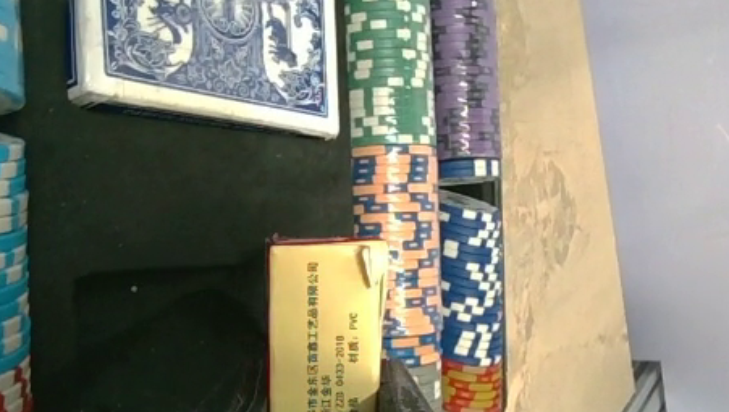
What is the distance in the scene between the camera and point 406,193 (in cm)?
24.3

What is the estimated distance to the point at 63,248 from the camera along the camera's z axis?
162 millimetres

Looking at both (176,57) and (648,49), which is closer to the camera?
(176,57)

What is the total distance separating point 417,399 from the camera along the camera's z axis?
11.4 cm

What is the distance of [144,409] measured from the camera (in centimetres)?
18.8

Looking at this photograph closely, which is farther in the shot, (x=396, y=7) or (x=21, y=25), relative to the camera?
(x=396, y=7)

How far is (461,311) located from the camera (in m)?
0.282

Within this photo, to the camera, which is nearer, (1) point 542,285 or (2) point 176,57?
(2) point 176,57

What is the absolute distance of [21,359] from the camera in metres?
0.142

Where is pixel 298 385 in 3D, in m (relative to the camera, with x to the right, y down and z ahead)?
(-0.011, 0.031, 0.117)

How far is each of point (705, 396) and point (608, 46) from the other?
1.059 feet

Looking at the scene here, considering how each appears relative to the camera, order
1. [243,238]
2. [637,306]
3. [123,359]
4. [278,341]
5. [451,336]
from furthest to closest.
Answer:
[637,306] → [451,336] → [243,238] → [123,359] → [278,341]

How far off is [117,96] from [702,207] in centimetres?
51.8

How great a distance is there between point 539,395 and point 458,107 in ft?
0.850

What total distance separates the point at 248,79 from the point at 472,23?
0.123m

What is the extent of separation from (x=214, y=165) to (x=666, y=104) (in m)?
0.461

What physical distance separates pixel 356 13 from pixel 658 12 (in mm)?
381

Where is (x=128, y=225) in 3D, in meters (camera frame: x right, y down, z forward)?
(-0.060, 0.005, 0.175)

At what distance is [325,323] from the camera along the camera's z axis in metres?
0.119

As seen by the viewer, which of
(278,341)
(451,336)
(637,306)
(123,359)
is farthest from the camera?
(637,306)

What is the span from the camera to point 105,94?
16.6 cm

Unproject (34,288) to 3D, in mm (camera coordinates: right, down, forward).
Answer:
(-75, 19, 156)

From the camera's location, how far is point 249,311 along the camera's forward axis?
0.711ft
